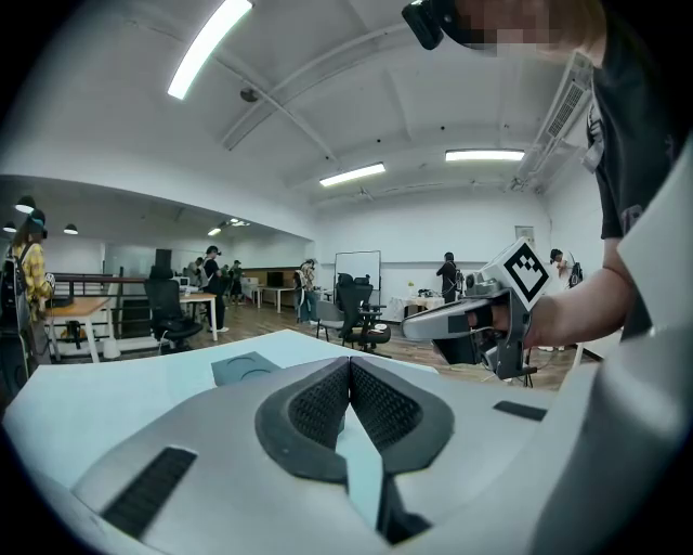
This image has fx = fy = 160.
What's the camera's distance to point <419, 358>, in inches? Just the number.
78.2
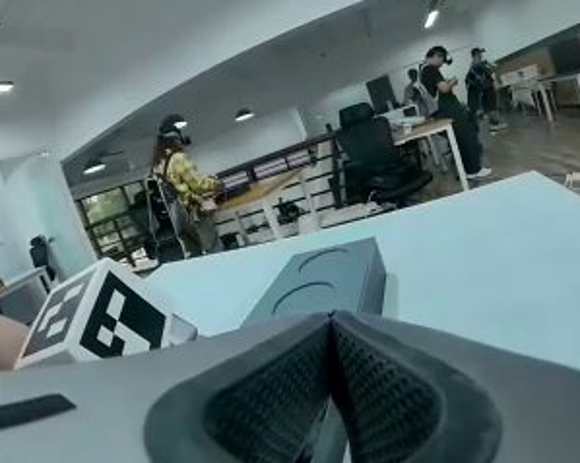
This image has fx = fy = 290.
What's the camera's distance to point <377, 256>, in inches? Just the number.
17.2
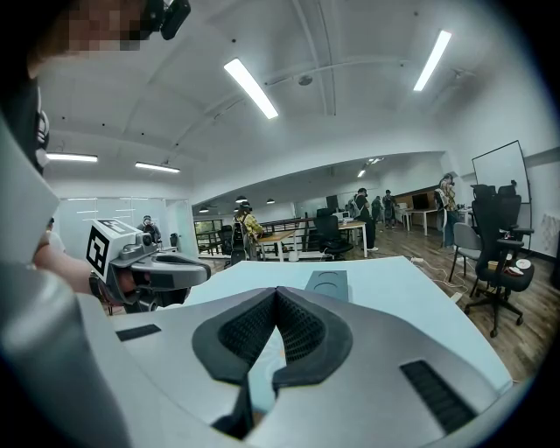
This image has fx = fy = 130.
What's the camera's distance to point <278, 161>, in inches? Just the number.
125.4
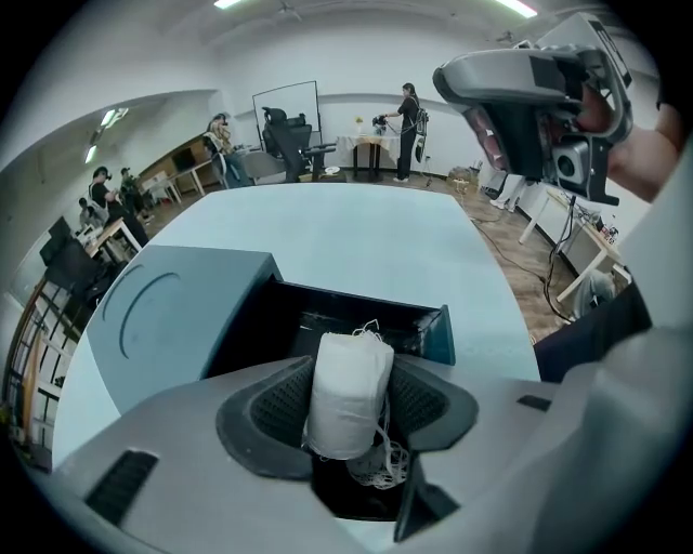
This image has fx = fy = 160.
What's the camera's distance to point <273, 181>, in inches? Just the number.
57.7
